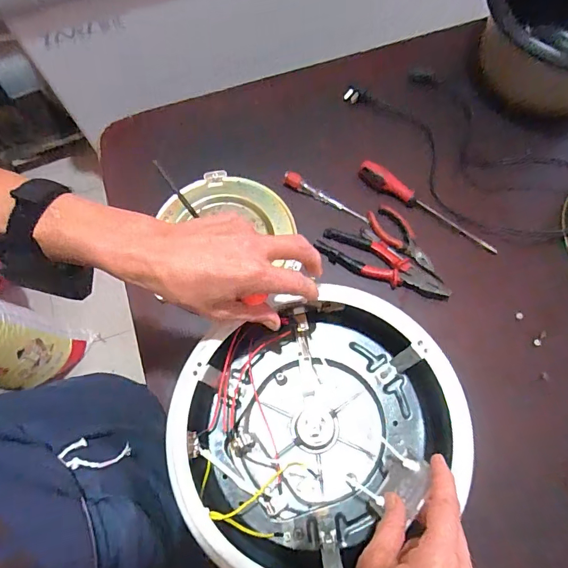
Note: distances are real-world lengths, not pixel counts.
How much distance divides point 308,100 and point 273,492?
2.126 ft

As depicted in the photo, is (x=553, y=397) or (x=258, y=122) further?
(x=258, y=122)

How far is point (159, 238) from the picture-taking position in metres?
0.344

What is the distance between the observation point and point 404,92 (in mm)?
754

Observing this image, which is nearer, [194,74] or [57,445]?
[57,445]

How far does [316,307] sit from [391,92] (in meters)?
0.476

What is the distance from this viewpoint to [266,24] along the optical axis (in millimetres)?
1083

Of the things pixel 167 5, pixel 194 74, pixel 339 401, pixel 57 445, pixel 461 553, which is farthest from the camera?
pixel 194 74

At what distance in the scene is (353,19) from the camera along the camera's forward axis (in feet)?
3.773

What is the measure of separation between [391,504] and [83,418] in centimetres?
29.6

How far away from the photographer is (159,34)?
1.039 metres

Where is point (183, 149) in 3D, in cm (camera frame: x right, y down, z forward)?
(-19.6, -26.3, 82.6)

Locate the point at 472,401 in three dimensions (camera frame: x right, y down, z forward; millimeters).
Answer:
(272, 170, 610)

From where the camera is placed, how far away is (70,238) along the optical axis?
12.95 inches

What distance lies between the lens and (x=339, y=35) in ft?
3.867

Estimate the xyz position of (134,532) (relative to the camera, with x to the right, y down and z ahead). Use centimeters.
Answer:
(-12.6, 20.9, 35.6)

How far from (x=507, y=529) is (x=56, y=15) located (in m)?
1.282

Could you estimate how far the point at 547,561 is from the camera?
0.536m

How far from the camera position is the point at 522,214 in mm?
704

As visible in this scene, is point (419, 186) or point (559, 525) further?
point (419, 186)

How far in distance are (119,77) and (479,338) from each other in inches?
44.08

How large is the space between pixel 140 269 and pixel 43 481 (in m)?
0.170

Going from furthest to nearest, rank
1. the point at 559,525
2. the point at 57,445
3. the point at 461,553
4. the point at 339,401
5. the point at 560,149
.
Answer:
the point at 560,149 → the point at 559,525 → the point at 339,401 → the point at 57,445 → the point at 461,553
